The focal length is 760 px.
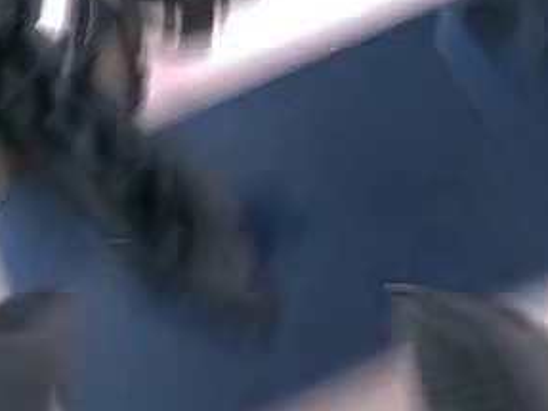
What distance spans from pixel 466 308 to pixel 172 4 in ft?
0.481

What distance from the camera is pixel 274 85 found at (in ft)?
0.597

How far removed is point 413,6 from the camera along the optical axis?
197 mm

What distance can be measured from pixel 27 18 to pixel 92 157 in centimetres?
4.2

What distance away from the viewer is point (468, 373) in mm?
83

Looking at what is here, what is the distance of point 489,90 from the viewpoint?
187mm

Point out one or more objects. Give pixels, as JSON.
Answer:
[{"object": "phone", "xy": [386, 169]}]

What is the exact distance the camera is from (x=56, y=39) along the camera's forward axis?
171 mm

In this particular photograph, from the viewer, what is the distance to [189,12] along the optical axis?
216mm

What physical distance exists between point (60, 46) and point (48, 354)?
109 millimetres

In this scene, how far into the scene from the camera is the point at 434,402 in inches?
3.63

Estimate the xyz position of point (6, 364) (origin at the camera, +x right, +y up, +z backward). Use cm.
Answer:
(-2.8, -1.6, -7.5)

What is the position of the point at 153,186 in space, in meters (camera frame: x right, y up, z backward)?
(-0.024, 0.004, -0.151)

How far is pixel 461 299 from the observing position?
9.8 cm
